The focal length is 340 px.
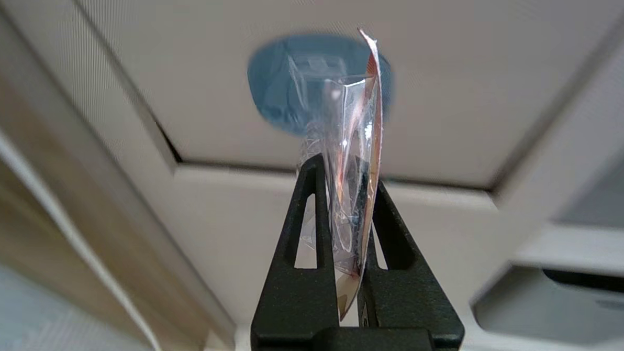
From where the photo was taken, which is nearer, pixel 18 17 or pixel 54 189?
pixel 18 17

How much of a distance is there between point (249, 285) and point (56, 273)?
10.12 inches

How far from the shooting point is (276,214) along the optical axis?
36.0 centimetres

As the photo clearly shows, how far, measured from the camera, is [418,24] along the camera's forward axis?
197 mm

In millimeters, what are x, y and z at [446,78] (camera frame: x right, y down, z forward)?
(87, -63, 225)

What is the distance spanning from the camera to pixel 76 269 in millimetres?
380

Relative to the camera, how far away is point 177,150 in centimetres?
31.1

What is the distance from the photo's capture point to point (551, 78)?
0.703ft

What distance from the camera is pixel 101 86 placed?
0.806 feet

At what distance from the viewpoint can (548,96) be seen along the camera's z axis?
8.81 inches

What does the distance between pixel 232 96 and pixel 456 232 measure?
26.6 centimetres

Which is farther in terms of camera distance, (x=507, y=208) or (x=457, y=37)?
(x=507, y=208)

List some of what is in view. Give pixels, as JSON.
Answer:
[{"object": "clear wrapper", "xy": [352, 145]}]

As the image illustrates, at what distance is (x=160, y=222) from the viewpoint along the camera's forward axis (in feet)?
1.29

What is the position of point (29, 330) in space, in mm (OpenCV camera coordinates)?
(-293, 160, 345)

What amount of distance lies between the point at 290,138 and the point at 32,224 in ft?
0.86

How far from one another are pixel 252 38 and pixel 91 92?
13.4 centimetres

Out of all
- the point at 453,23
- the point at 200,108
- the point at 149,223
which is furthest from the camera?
the point at 149,223
